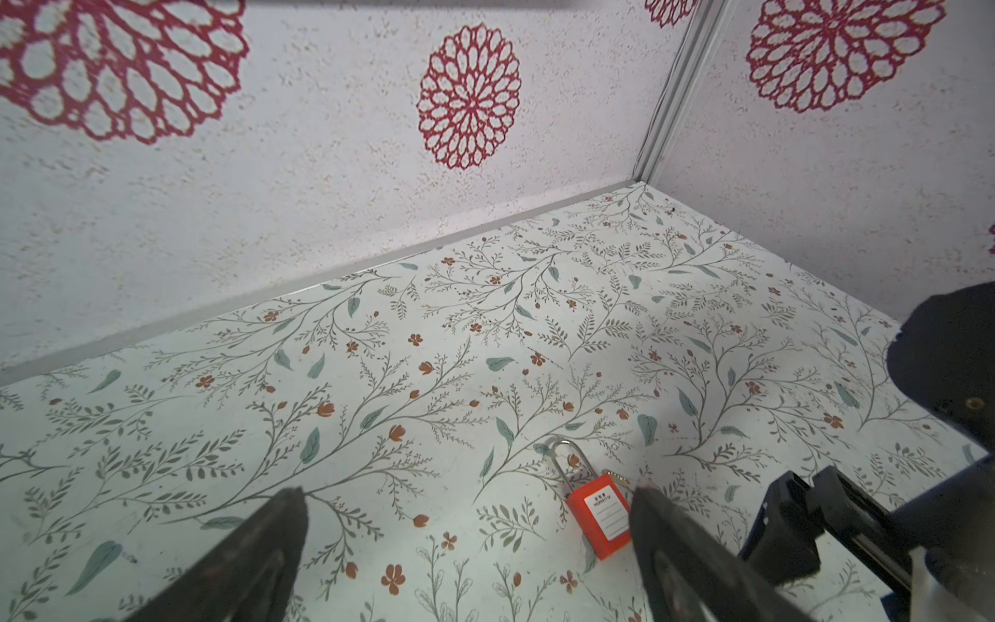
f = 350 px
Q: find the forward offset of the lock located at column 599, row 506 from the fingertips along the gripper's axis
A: about 11.9 centimeters
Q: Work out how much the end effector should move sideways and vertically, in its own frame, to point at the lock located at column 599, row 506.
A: 10.7 centimeters right, 17.0 centimeters down
